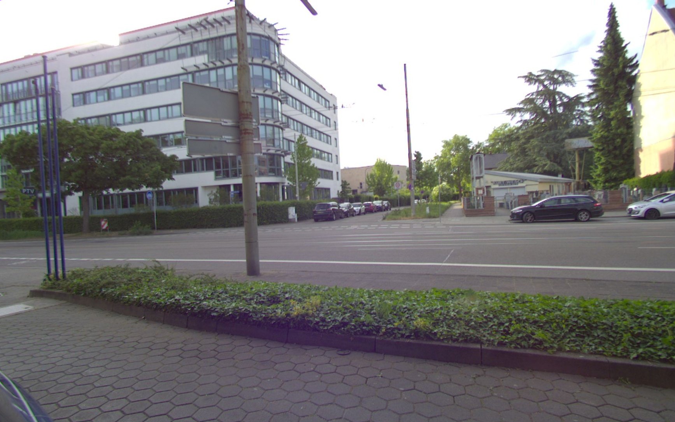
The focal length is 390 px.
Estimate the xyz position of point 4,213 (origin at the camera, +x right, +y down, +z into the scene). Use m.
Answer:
(-35.85, 0.25, 41.10)

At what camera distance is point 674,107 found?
2976 cm

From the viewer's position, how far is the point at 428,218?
2985 cm

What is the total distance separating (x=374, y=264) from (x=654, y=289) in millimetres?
5968

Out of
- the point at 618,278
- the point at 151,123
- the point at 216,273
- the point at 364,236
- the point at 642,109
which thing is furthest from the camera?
the point at 151,123

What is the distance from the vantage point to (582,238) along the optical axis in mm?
13416

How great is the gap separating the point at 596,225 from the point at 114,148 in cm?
3157

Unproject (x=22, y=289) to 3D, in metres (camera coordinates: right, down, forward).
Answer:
(-7.57, 1.84, 9.20)

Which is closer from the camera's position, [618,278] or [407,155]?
[618,278]

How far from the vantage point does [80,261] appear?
1570 cm

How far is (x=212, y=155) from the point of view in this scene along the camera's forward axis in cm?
891

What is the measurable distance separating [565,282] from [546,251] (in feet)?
15.0

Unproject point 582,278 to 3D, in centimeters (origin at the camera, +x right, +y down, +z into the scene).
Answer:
(465, 124, 749)

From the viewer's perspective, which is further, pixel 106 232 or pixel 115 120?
pixel 115 120

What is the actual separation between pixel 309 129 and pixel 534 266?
53.4m

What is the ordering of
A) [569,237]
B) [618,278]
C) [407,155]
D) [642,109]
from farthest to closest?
[642,109], [407,155], [569,237], [618,278]

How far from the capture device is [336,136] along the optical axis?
243 feet

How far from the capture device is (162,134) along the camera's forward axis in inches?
1716

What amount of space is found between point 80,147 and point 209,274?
32704mm

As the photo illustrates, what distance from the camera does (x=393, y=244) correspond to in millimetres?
14958

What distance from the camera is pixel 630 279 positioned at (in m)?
7.76

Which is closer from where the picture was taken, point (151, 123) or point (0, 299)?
point (0, 299)

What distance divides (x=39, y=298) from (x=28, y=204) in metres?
45.0
